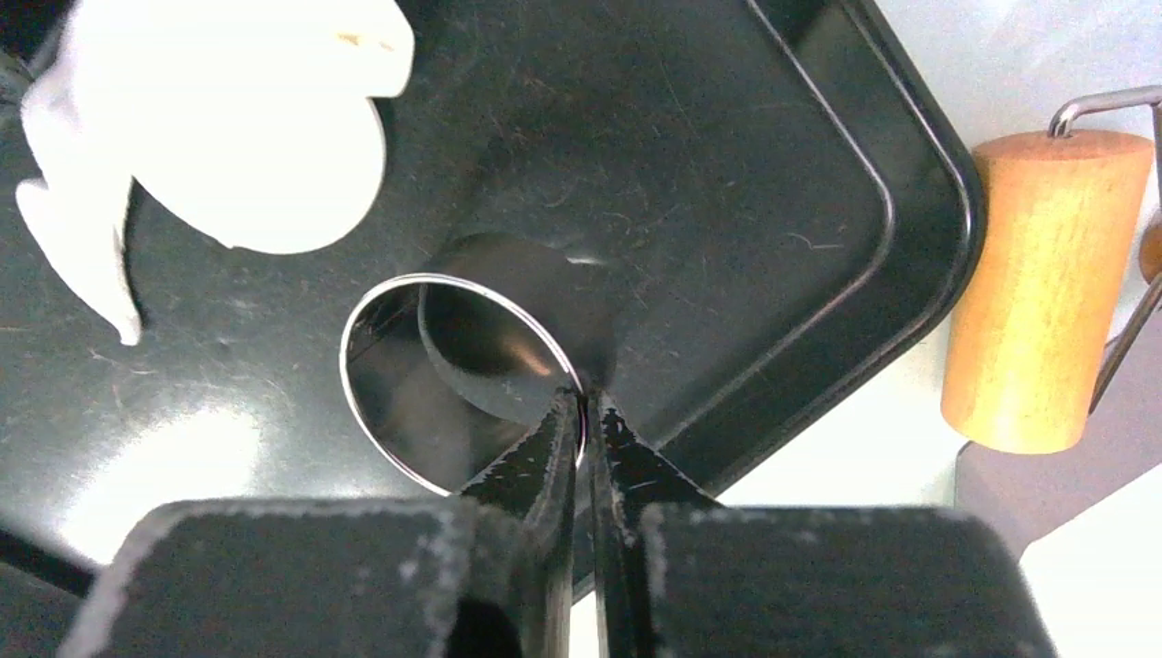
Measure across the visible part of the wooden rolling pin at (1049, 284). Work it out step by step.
True size ~ 10.9 cm
Opposite edges: (1026, 454), (1074, 101)
Size in pixels = sqrt((1074 - 1026)**2 + (454 - 101)**2) = 356 px
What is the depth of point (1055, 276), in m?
0.161
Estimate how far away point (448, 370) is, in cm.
18.2
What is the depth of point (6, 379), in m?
0.188
